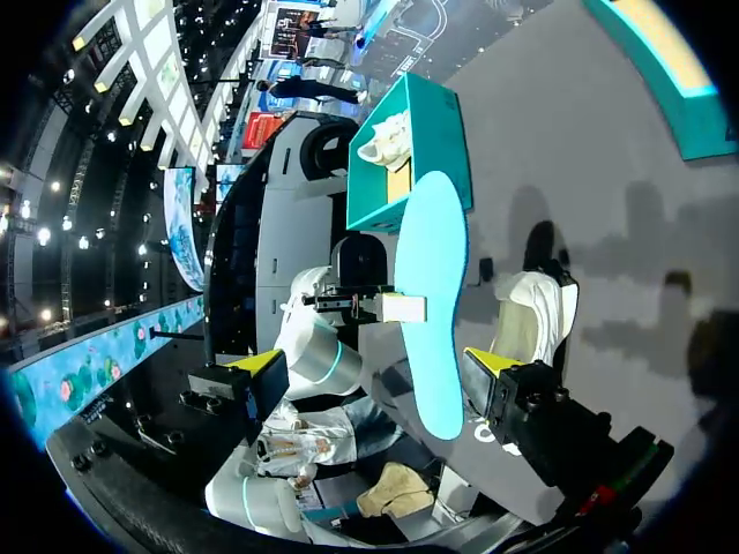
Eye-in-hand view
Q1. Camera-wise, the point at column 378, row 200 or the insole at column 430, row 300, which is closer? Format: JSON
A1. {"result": "insole at column 430, row 300"}

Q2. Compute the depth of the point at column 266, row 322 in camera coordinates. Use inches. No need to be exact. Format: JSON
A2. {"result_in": 94}

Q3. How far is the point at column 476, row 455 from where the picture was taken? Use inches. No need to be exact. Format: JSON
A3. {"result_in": 15}

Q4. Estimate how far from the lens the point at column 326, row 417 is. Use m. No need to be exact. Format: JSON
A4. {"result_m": 1.15}

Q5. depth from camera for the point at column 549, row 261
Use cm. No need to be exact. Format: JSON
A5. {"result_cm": 30}

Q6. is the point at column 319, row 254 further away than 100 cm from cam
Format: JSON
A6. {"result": true}

